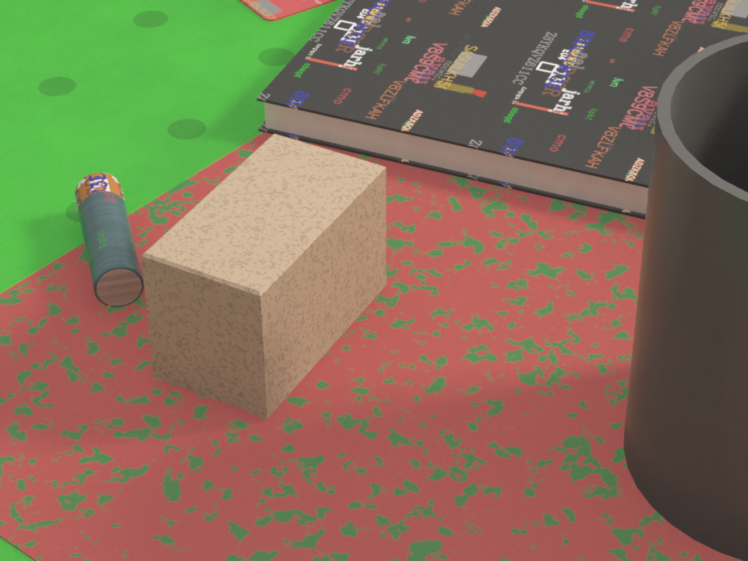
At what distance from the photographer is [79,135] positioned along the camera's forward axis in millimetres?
605

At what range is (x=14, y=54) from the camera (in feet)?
2.124

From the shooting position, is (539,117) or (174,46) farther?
(174,46)

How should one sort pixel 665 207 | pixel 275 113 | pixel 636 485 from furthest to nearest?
pixel 275 113 > pixel 636 485 > pixel 665 207

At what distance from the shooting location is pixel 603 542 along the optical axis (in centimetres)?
45.5

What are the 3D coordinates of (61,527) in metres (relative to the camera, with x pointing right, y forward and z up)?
(-0.078, 0.460, -0.062)

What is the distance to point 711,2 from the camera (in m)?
0.646

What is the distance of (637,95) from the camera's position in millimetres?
598

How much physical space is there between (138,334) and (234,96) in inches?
5.13

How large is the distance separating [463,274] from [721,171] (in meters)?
0.100

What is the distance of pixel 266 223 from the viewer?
0.490m

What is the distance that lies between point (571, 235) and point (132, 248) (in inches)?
5.18

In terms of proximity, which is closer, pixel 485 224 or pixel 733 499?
pixel 733 499

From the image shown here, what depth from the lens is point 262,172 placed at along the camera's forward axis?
0.509 m

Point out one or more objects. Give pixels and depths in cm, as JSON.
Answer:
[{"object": "box", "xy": [266, 273], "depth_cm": 47.2}]

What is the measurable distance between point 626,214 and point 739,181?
0.094 meters

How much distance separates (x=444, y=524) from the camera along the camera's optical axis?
0.460 meters

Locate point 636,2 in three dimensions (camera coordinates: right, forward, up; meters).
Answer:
(0.092, 0.647, 0.097)
